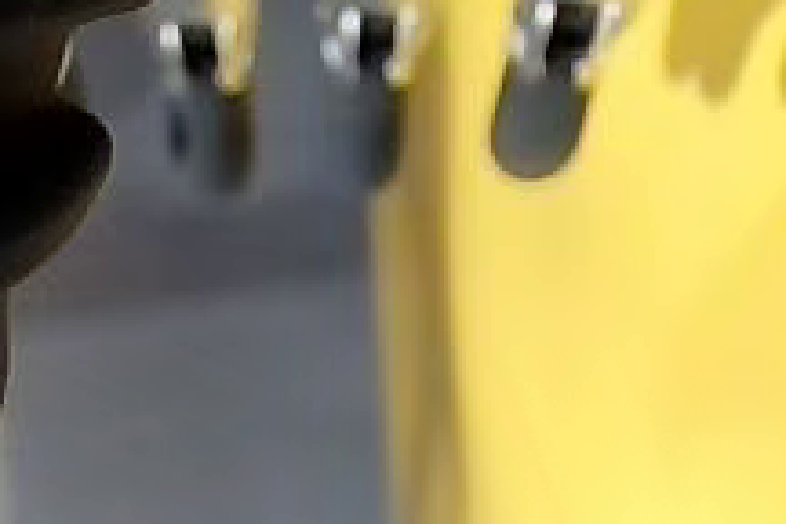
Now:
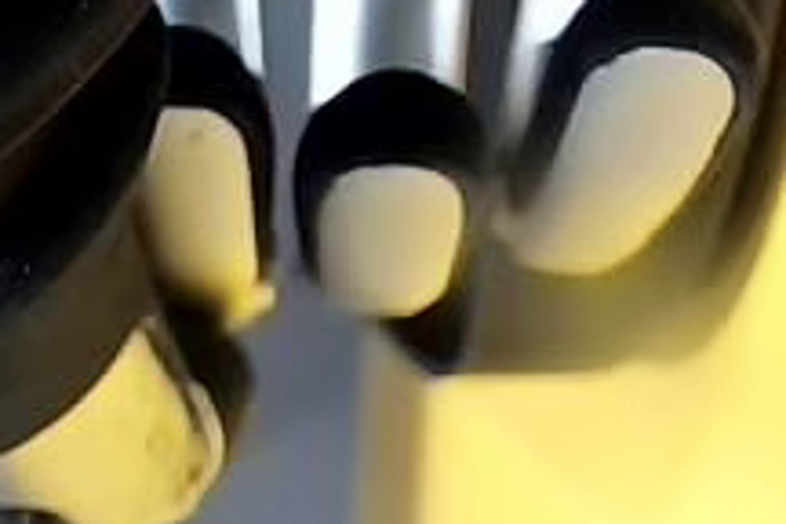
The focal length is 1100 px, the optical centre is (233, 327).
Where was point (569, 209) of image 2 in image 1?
moved
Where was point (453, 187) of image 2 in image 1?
moved
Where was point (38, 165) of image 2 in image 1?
on the gripper
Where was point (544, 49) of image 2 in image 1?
moved
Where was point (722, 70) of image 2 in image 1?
moved
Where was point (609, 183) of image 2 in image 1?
moved
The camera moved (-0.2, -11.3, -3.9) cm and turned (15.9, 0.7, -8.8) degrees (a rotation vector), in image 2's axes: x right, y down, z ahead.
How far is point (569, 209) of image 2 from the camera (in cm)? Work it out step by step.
Match in image 1: it moved, so can't triangulate
Depth ≈ 12.1 cm
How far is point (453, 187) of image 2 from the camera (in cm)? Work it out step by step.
Match in image 1: it moved, so can't triangulate
Depth ≈ 11.5 cm
